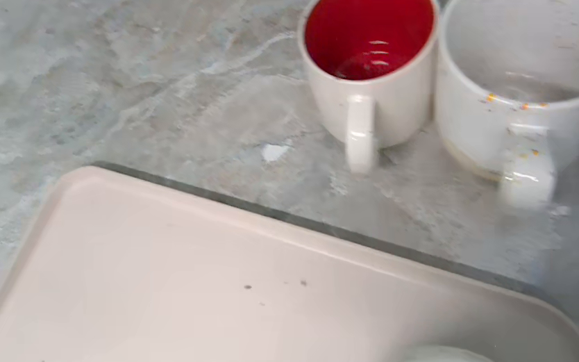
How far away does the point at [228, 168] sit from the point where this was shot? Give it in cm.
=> roughly 36.1 centimetres
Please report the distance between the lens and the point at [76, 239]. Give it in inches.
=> roughly 14.2 inches
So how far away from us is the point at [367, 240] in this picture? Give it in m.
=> roughly 0.317 metres
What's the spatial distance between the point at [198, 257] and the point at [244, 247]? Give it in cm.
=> roughly 3.4 centimetres
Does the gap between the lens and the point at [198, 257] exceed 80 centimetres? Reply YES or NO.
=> NO
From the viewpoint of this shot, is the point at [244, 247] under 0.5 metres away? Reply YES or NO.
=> YES
